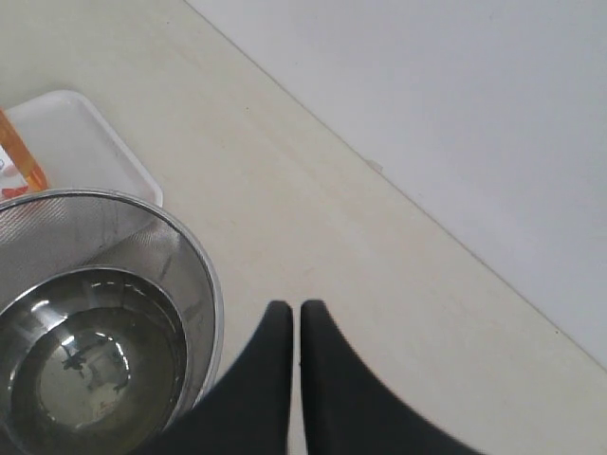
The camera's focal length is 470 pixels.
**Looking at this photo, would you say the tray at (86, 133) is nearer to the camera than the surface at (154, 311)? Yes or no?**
No.

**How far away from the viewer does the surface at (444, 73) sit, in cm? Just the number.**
36.3

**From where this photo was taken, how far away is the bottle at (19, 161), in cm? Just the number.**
37.9

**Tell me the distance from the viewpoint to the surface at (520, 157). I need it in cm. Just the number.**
35.2

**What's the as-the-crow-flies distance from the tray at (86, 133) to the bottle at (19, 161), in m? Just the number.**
0.105

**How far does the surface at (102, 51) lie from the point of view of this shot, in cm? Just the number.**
54.3

